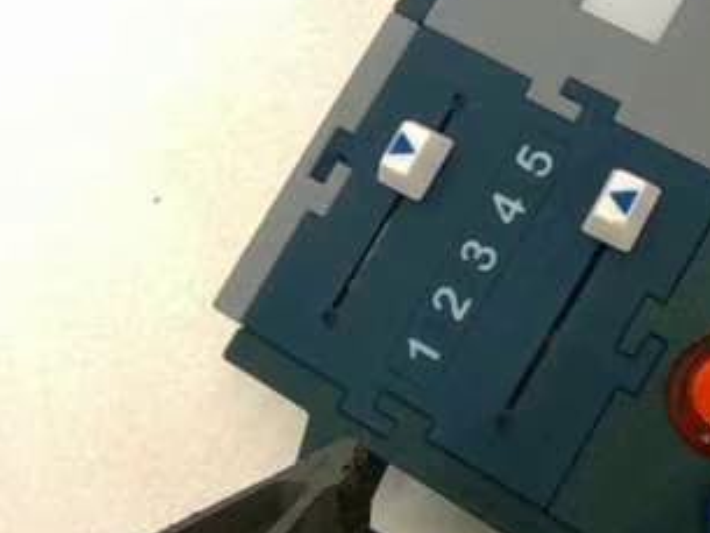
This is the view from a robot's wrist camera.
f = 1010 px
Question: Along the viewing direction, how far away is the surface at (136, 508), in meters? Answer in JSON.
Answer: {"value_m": 0.345}

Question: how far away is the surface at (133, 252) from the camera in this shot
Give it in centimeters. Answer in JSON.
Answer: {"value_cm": 36.3}

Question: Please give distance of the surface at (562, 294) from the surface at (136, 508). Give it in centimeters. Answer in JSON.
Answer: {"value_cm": 16.9}

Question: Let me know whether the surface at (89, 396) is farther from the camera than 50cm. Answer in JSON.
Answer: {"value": false}

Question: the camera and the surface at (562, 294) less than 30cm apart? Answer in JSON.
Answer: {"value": true}

